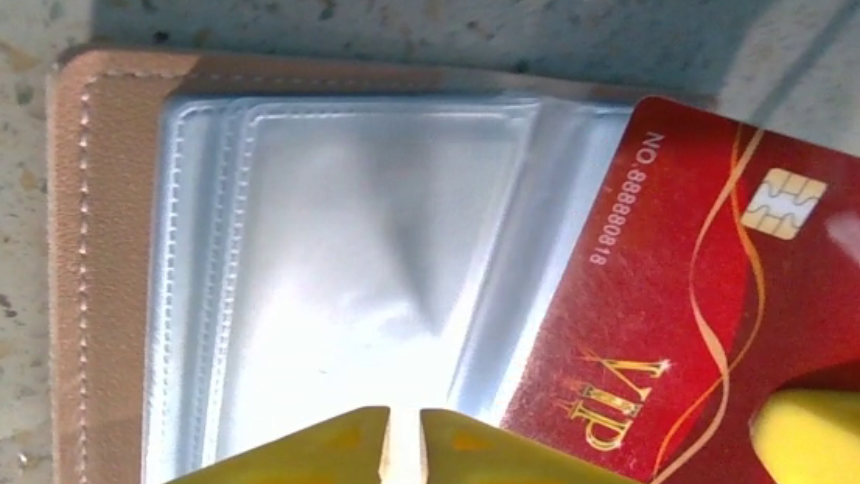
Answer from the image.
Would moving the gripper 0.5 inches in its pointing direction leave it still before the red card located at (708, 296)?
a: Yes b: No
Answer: a
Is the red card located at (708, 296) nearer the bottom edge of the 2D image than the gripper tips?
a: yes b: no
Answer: b
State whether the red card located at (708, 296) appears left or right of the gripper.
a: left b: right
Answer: b
